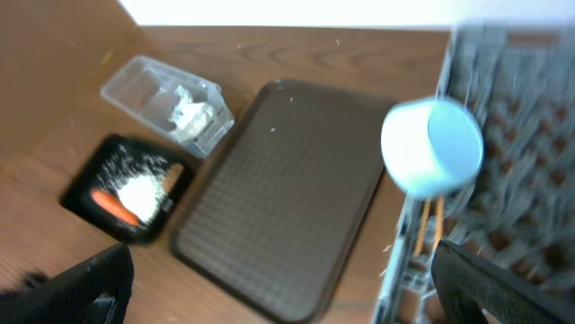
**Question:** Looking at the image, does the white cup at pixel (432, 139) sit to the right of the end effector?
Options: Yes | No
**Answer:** Yes

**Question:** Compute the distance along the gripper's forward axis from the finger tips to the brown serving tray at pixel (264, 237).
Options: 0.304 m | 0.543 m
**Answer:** 0.304 m

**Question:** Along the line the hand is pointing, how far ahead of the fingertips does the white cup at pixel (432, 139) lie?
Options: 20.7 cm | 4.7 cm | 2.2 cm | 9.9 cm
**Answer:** 20.7 cm

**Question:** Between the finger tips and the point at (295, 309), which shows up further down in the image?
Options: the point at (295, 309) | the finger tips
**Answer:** the point at (295, 309)

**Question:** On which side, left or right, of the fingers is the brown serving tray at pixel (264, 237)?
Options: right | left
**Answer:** left

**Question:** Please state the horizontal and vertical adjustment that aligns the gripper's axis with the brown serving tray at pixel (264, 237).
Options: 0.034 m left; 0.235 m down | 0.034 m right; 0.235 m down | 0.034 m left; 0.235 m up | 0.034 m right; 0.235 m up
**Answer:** 0.034 m left; 0.235 m down

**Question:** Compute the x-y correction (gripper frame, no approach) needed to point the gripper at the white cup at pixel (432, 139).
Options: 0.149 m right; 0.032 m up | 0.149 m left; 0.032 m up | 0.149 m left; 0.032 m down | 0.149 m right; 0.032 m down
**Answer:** 0.149 m right; 0.032 m down

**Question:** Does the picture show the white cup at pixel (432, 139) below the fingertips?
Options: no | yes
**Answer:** no

